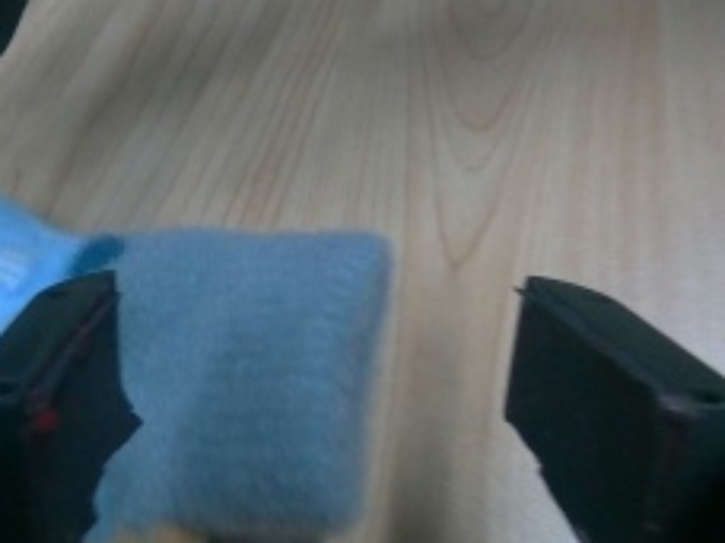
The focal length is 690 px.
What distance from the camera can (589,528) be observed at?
0.09m

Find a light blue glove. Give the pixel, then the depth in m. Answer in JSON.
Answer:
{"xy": [249, 382], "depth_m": 0.123}

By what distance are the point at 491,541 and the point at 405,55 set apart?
14.2 cm

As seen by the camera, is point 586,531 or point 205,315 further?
point 205,315

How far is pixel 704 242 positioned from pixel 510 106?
61mm

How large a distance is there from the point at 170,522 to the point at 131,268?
0.06m

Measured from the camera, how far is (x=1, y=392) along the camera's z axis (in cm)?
6.6

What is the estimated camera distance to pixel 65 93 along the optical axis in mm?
216

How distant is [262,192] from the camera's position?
0.18m

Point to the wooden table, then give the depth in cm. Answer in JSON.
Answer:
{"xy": [564, 112], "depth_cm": 19.5}

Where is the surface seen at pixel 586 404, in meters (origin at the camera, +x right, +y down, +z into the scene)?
(0.026, 0.016, 0.086)

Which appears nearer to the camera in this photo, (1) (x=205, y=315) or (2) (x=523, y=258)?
(1) (x=205, y=315)

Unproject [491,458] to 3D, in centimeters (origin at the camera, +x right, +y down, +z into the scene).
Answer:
(2.5, 3.7, 13.9)

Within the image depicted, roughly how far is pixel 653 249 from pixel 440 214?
1.88 inches

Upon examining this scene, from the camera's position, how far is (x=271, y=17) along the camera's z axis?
23.1 cm

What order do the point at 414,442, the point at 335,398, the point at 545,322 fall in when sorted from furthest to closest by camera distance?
the point at 414,442, the point at 335,398, the point at 545,322

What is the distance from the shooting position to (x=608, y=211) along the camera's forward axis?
0.572 ft

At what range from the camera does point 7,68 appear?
0.745 feet

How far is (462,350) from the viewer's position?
154mm
